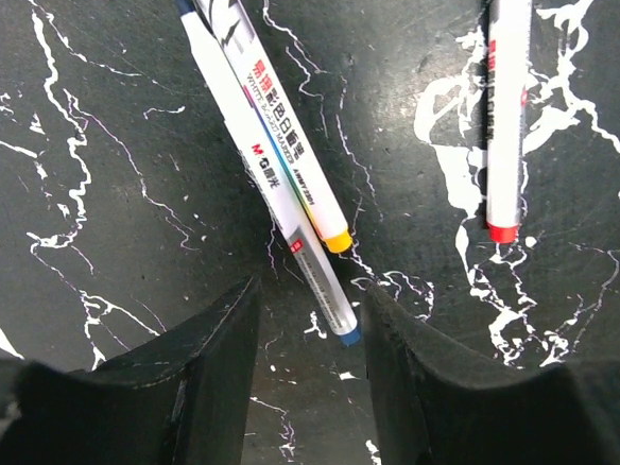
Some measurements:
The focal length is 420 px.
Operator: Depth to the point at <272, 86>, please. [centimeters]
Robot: about 11.8 centimeters
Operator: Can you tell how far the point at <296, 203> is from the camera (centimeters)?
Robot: about 13.8 centimeters
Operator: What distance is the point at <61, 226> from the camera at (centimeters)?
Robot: about 14.8 centimeters
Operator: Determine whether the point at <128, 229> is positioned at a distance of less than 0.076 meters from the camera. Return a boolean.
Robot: false
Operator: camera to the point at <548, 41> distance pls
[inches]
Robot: about 4.8 inches
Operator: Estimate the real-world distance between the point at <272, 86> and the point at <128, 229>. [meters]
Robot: about 0.074 meters
